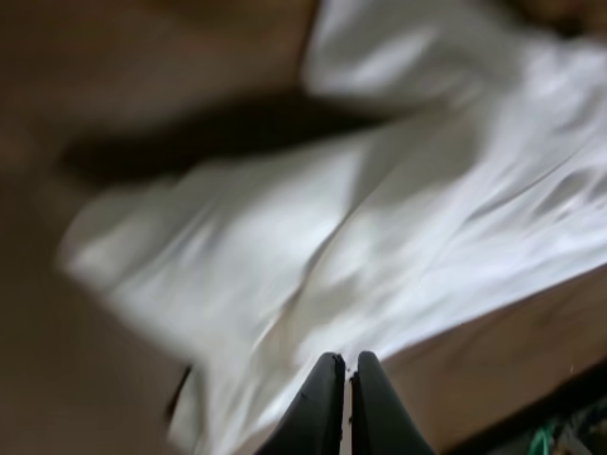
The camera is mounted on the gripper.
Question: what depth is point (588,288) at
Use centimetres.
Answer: 33.7 centimetres

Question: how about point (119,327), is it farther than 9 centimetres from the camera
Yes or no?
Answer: yes

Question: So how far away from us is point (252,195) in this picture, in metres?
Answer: 0.167 metres

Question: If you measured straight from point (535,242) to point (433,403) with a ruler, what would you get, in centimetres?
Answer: 16.8 centimetres

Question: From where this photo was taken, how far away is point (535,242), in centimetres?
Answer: 26.0 centimetres

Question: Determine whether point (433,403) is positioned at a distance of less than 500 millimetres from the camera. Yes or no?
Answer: yes

